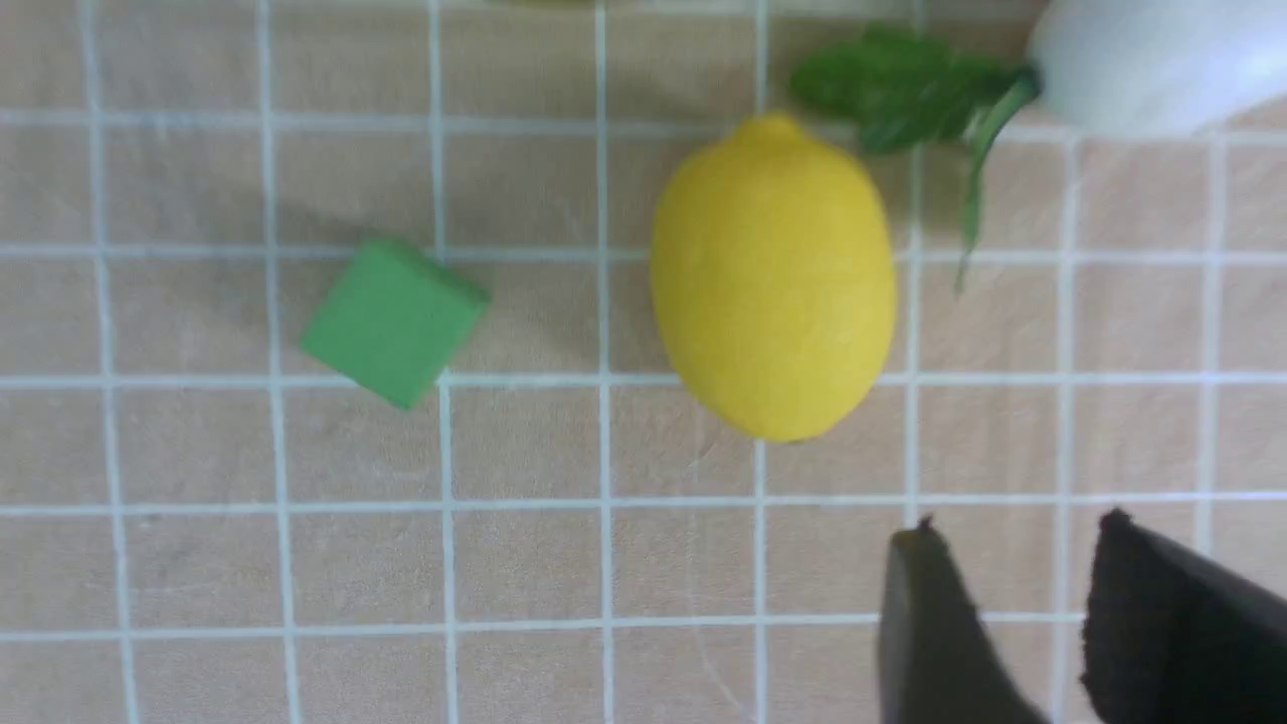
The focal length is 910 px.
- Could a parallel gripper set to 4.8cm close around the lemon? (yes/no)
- no
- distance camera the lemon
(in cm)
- around 22.4cm
